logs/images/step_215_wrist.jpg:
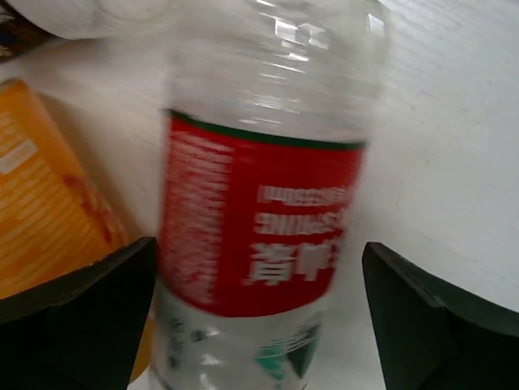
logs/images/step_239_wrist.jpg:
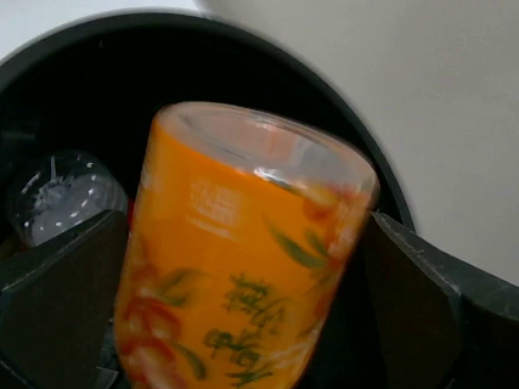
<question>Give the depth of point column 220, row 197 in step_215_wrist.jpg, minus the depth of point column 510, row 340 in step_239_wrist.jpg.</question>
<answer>1.9 in</answer>
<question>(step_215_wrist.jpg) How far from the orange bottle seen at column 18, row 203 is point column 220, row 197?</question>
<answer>2.4 in</answer>
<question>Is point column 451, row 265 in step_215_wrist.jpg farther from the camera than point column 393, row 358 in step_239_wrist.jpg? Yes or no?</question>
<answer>yes</answer>
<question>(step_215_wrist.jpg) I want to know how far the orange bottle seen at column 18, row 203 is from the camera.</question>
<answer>4.6 in</answer>
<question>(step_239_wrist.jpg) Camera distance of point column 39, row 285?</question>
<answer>3.6 in</answer>
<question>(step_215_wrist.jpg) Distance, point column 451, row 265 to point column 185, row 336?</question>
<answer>4.7 in</answer>
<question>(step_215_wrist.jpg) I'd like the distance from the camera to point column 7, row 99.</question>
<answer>4.7 in</answer>
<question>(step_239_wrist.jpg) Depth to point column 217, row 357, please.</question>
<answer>4.6 in</answer>
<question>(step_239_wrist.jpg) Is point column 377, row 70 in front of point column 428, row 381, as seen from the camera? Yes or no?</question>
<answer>no</answer>
